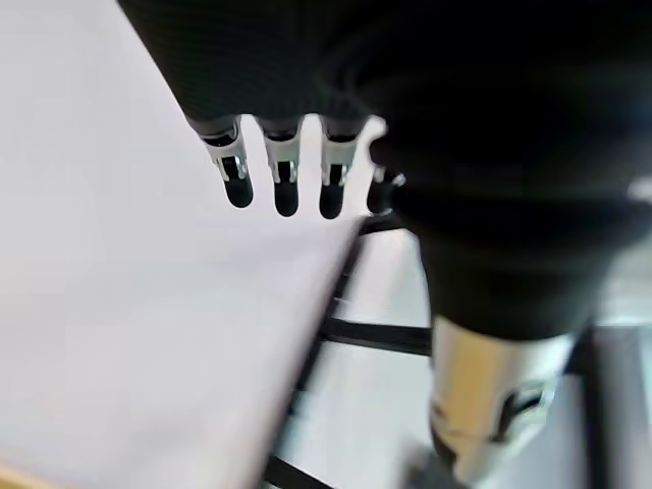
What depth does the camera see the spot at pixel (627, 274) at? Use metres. Roughly 0.286 metres.
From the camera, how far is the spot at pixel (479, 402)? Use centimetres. Roughly 7.0 centimetres.
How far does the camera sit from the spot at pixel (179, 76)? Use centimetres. Roughly 7.2 centimetres.
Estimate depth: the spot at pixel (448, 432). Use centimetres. Roughly 9.7 centimetres.
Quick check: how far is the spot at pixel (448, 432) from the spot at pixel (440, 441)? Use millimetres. Roughly 8 millimetres.
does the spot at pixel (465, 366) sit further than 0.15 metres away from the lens No.
